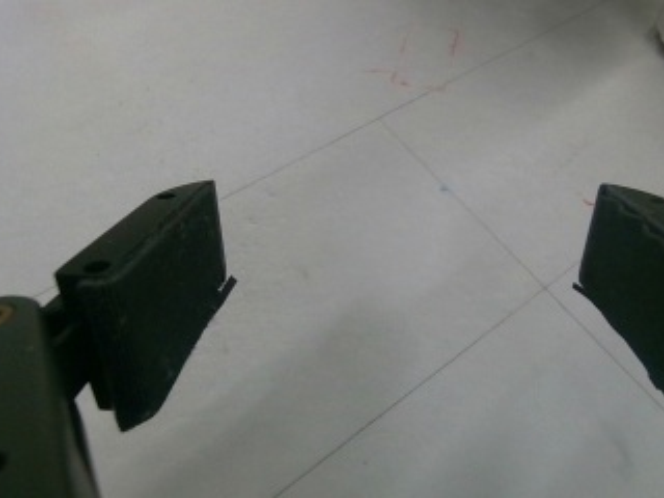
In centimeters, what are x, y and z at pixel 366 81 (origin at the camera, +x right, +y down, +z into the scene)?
(1.5, -7.2, 19.4)

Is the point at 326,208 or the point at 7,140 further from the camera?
the point at 7,140

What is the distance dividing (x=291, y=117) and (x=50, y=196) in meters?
0.093

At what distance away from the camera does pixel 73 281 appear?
7.0cm

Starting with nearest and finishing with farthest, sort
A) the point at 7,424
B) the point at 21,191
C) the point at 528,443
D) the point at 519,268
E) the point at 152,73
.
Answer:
the point at 7,424
the point at 528,443
the point at 519,268
the point at 21,191
the point at 152,73

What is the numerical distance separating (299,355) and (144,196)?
84mm

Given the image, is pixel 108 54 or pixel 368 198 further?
pixel 108 54

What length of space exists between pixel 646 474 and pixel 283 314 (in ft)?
0.366

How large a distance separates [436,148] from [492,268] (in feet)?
0.181

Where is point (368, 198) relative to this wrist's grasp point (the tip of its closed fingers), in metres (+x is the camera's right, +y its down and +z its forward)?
(-0.001, -0.014, 0.057)

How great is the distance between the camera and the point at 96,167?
0.582ft

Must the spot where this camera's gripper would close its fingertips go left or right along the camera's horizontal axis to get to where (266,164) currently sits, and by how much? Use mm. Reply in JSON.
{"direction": "left", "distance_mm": 39}

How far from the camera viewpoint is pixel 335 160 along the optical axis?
0.569 ft

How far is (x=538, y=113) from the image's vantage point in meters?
0.181

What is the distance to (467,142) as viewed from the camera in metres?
0.175

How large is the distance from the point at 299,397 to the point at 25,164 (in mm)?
138

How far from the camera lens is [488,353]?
0.133 meters

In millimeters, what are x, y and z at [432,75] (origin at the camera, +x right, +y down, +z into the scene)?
(44, -76, 194)

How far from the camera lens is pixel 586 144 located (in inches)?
6.73

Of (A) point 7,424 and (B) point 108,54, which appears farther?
(B) point 108,54

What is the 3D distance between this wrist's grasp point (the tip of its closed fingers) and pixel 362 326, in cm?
4.4

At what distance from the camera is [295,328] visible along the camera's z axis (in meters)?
0.141

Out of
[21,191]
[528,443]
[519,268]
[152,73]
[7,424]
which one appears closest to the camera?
[7,424]

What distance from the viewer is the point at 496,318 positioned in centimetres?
13.8

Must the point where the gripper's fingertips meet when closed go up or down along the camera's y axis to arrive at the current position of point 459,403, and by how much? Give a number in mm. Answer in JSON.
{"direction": "down", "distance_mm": 49}

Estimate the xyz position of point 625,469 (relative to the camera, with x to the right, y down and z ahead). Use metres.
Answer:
(0.079, 0.060, 0.114)

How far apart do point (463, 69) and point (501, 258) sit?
95mm
